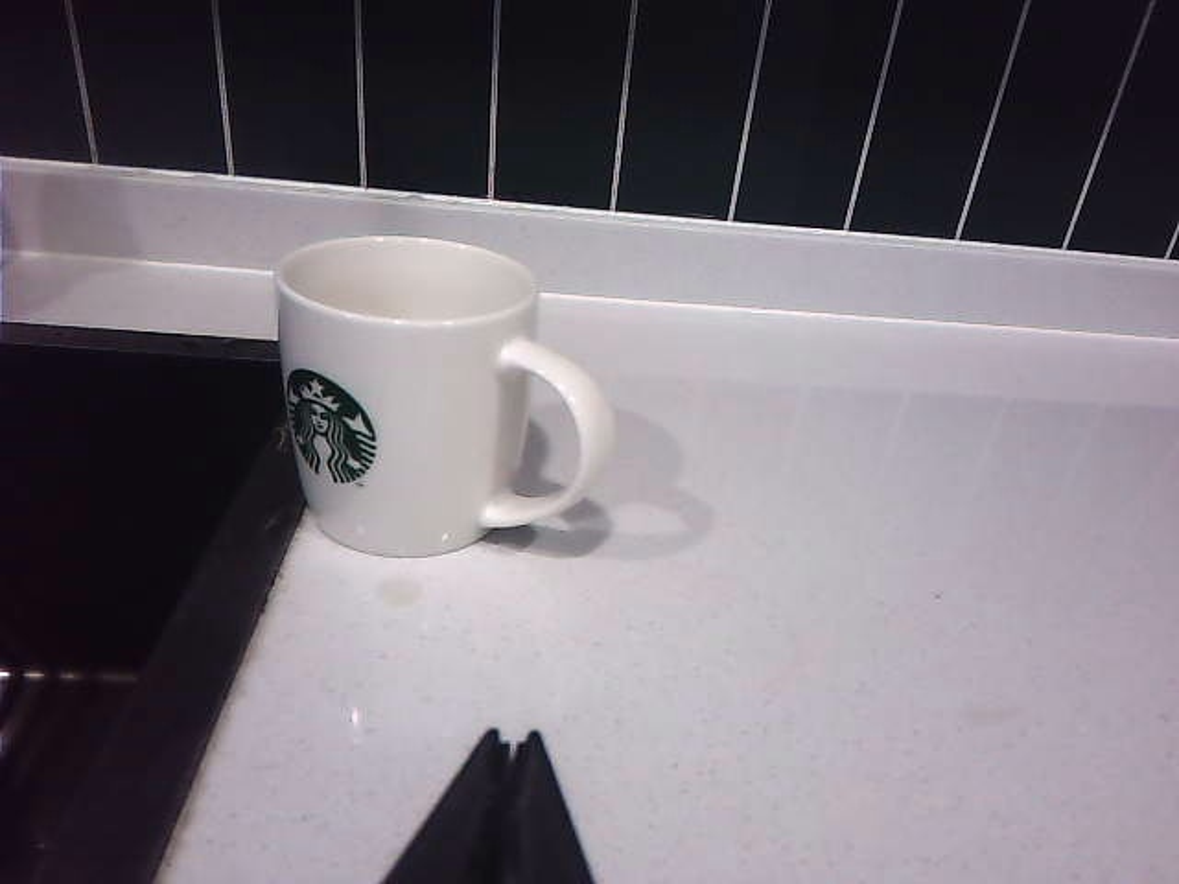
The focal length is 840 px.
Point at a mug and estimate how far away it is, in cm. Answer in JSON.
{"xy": [404, 396], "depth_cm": 26.2}
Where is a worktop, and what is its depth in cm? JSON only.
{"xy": [831, 608], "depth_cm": 29.3}
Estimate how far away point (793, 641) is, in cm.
27.6
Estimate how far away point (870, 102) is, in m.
0.515
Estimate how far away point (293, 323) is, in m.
0.258
